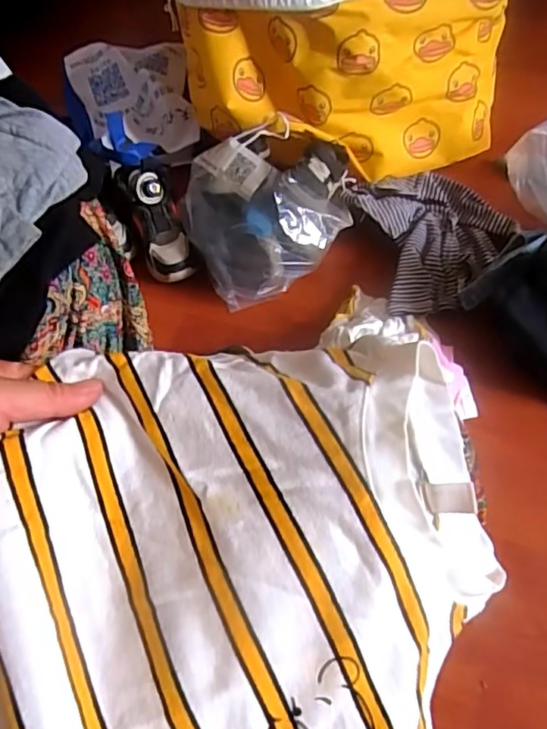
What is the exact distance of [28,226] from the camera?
31.3 centimetres

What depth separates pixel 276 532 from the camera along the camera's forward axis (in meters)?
0.25

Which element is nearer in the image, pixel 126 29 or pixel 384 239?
pixel 384 239

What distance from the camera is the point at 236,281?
84.8 centimetres

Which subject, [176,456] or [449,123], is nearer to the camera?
[176,456]

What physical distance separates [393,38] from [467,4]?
0.413 ft

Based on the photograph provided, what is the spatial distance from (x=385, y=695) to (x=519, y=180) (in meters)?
0.90

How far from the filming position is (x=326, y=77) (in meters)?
0.86

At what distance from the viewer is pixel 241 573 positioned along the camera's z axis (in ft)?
0.80

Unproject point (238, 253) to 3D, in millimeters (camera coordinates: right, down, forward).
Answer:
(-51, -161, 845)

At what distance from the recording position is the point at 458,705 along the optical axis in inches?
22.96

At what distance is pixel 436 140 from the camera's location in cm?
98.8

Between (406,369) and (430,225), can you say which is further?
(430,225)

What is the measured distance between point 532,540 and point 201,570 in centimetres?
54.0

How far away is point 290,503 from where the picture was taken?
25.4 centimetres

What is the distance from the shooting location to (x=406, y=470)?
0.836ft

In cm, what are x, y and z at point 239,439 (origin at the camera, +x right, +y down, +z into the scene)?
(-1.6, 3.5, 27.1)

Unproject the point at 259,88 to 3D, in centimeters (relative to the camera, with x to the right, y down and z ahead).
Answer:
(-2.2, -43.5, 91.5)

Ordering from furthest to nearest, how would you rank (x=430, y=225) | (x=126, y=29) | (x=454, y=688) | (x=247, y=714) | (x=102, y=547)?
(x=126, y=29) → (x=430, y=225) → (x=454, y=688) → (x=102, y=547) → (x=247, y=714)

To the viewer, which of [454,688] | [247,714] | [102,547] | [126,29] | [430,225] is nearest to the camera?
[247,714]

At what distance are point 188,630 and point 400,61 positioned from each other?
87.3 centimetres

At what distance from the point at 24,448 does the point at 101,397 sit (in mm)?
47

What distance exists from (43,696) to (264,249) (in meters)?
0.69
